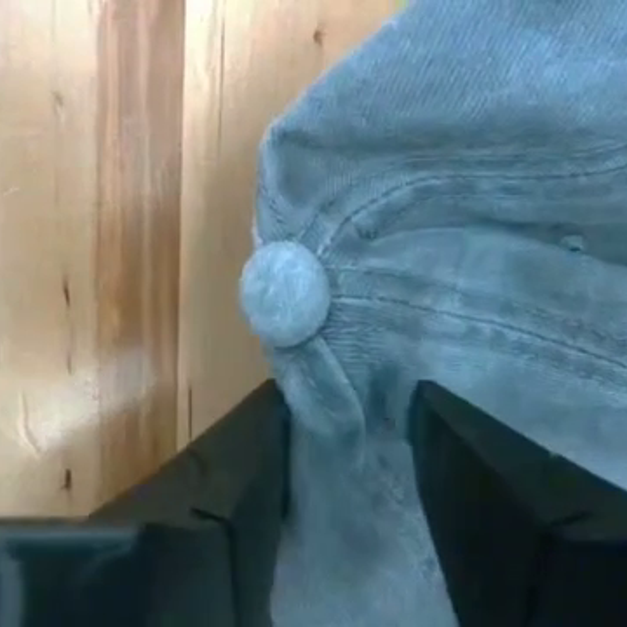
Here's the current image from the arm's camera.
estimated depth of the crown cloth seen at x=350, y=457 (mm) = 100
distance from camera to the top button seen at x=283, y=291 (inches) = 3.7
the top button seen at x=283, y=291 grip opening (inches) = 0.6
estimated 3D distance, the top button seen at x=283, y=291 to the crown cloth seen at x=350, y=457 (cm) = 3.2
